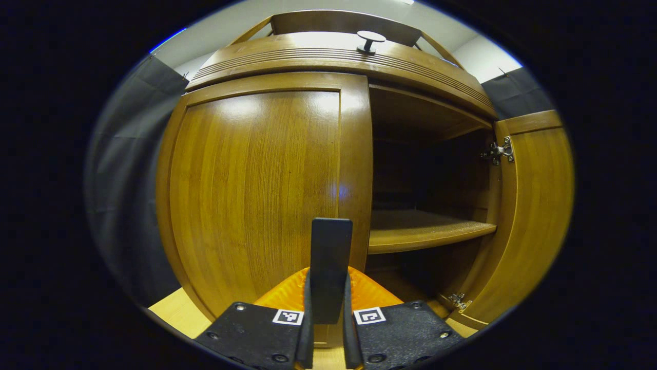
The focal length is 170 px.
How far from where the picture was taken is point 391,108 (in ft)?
0.749

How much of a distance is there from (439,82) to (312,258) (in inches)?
11.74

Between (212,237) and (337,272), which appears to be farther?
(212,237)

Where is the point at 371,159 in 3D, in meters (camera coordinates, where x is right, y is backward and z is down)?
(0.042, -0.154, -0.032)

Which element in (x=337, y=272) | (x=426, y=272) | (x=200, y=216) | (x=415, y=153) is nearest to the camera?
(x=337, y=272)

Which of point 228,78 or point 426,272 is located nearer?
point 228,78

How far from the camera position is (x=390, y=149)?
50.1 cm

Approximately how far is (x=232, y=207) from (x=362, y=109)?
0.585 ft

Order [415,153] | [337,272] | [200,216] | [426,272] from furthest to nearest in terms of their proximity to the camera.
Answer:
1. [415,153]
2. [426,272]
3. [200,216]
4. [337,272]

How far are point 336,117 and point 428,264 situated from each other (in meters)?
0.521

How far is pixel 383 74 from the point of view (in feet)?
0.502

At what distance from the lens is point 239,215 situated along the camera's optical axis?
0.148m

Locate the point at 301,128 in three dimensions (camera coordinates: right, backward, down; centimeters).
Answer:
(-2.6, -15.1, -6.7)

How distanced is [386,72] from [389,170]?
39.2 centimetres

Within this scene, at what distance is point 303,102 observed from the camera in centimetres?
15.1

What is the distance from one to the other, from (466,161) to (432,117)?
0.494ft

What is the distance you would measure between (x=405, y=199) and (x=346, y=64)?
19.16 inches

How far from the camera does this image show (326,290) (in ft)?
0.363

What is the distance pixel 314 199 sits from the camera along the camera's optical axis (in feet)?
0.499

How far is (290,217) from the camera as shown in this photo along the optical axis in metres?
0.151

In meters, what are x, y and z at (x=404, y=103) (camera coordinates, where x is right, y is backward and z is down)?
(0.116, -0.199, -0.145)

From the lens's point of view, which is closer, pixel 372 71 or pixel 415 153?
pixel 372 71

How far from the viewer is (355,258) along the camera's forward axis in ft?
0.490
